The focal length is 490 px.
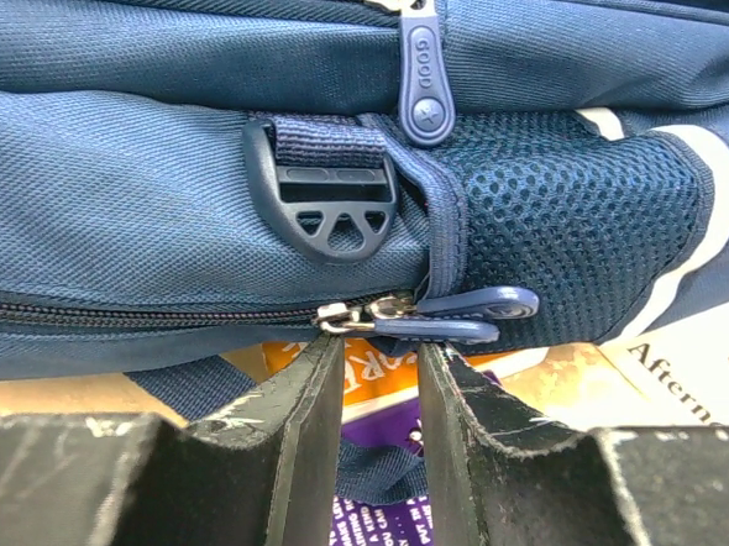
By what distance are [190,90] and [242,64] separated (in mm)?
13

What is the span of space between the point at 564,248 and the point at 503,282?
1.6 cm

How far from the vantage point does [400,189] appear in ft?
0.375

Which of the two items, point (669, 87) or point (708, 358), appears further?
point (708, 358)

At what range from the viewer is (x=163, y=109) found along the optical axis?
0.111 m

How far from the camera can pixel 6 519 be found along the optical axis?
1.21 inches

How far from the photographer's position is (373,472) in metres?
0.187

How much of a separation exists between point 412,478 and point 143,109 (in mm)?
157

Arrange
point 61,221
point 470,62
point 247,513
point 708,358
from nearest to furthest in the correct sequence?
point 247,513, point 61,221, point 470,62, point 708,358

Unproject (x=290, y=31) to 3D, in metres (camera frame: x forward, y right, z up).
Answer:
(0.110, -0.016, 0.054)

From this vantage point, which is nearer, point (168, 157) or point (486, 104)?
point (168, 157)

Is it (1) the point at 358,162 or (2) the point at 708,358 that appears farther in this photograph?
(2) the point at 708,358

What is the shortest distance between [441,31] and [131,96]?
73 mm

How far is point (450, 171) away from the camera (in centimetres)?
11.1

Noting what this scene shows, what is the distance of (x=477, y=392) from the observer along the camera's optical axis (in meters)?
0.090

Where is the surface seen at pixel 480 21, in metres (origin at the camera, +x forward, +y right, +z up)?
(0.120, 0.029, 0.063)

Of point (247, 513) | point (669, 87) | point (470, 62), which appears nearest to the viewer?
point (247, 513)

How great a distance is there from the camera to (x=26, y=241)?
10.0 centimetres

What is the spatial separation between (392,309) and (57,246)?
0.246 ft

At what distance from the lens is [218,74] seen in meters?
0.111

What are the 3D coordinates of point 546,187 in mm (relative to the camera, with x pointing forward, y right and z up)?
(112, 43, 20)

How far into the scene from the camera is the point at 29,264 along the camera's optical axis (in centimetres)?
10.1

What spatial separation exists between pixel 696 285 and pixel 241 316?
133 millimetres
